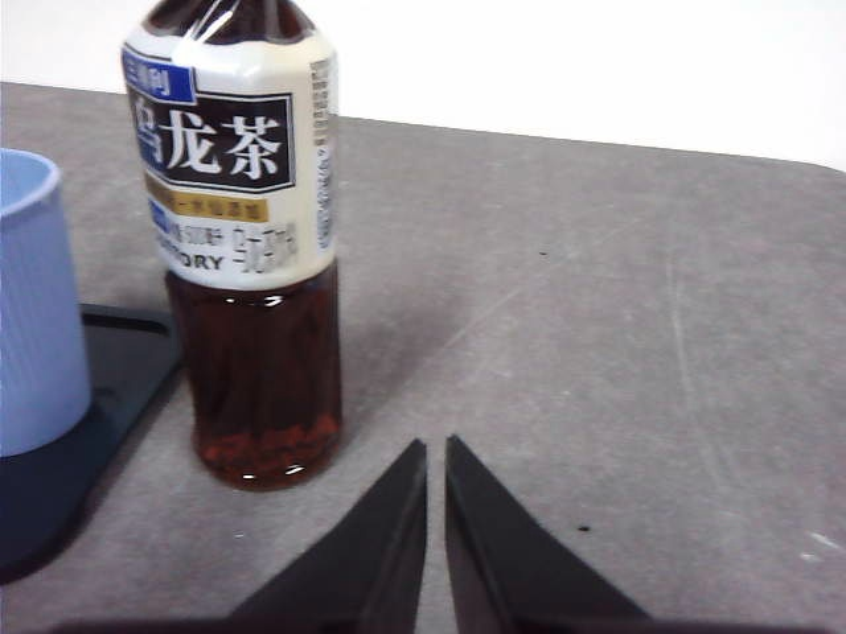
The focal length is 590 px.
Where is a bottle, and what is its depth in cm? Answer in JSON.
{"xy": [230, 78], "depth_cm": 16.0}
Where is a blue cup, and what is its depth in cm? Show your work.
Location: (45, 383)
Endpoints: (45, 159), (45, 444)
Size in the image = 444 - 159 = 285 px
Physical size: about 11.7 cm
Distance from the camera = focal length * physical size / size in the image = 590 * 11.7 / 285 = 24.2 cm
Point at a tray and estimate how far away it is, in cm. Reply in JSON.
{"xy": [48, 481], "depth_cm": 23.8}
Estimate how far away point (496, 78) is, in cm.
65.4
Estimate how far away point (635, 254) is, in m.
0.466
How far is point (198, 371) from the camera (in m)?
0.223
